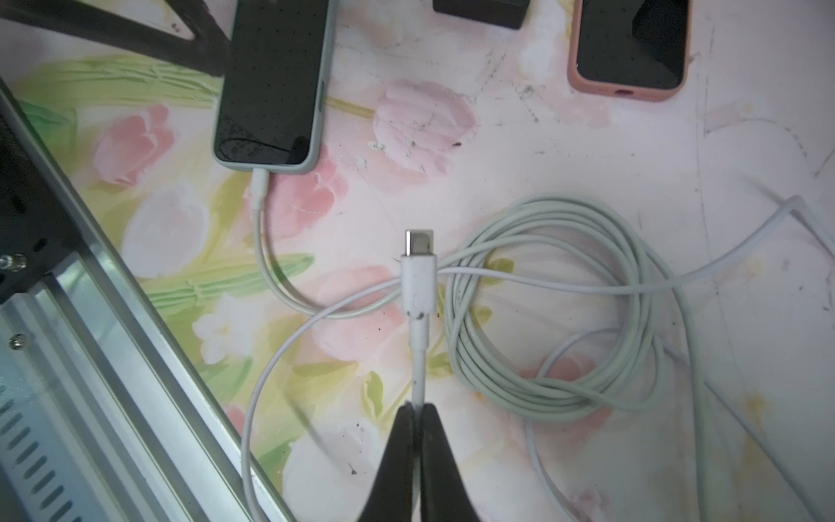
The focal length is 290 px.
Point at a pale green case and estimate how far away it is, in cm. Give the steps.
Pixel: (273, 81)
Edge pixels: (224, 76), (326, 90)
Apparent span = sqrt((326 - 224)^2 + (90 - 76)^2) = 103 px
Real span ≈ 7.6 cm
Depth = focal length * real span / apparent span = 290 * 7.6 / 103 = 21.4 cm
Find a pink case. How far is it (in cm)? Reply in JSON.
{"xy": [624, 88], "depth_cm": 19.9}
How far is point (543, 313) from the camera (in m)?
0.19
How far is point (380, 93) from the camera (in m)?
0.22
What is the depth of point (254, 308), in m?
0.20
